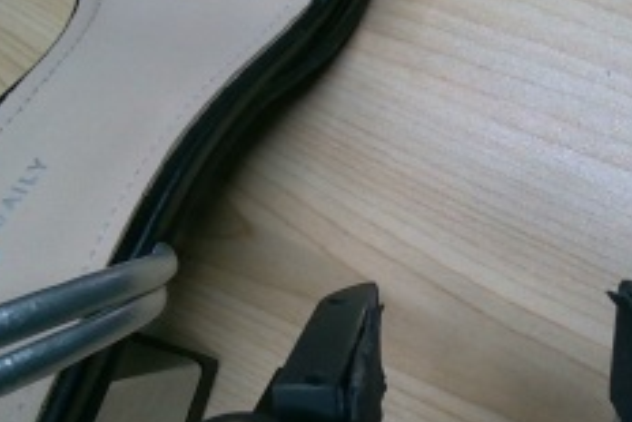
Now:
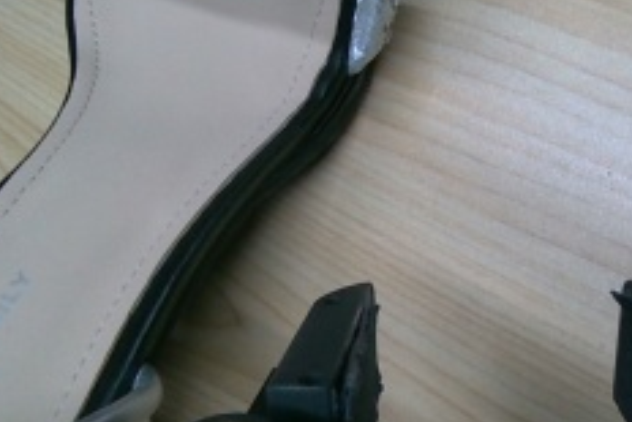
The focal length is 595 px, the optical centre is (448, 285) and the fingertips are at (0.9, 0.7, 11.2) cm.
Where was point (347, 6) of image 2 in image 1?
out of view
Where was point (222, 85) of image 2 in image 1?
out of view
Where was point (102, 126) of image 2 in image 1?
[109, 34]
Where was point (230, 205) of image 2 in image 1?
[234, 103]
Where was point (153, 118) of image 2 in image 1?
[159, 26]
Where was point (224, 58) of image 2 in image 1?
out of view
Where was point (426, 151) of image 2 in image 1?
[429, 60]
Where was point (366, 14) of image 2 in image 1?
out of view
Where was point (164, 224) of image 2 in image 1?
[173, 116]
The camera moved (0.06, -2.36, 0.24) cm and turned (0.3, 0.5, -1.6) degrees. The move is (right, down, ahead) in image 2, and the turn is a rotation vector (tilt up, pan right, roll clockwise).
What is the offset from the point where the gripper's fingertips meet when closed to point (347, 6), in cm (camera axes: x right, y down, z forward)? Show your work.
Same point in image 1: out of view, so can't triangulate
Depth by eye ~ 14.4 cm
Right of the camera = (x - centre x) * depth / focal length = (347 - 448) * 14.4 / 595 = -2.4 cm
Down from the camera = (y - centre y) * depth / focal length = (6 - 285) * 14.4 / 595 = -6.8 cm
From the fingertips = (right, down, depth) - fingertips = (-2.4, -6.8, 14.4) - (0.9, 0.7, 11.2) = (-3.3, -7.5, 3.2) cm
If I closed now, would that point be between the fingertips? no
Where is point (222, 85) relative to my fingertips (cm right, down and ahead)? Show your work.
Same point in image 1: out of view, so can't triangulate
Depth by eye ~ 14.0 cm
Right of the camera = (x - centre x) * depth / focal length = (222 - 448) * 14.0 / 595 = -5.3 cm
Down from the camera = (y - centre y) * depth / focal length = (85 - 285) * 14.0 / 595 = -4.7 cm
From the fingertips = (right, down, depth) - fingertips = (-5.3, -4.7, 14.0) - (0.9, 0.7, 11.2) = (-6.2, -5.4, 2.8) cm
If I closed now, would that point be between the fingertips? no
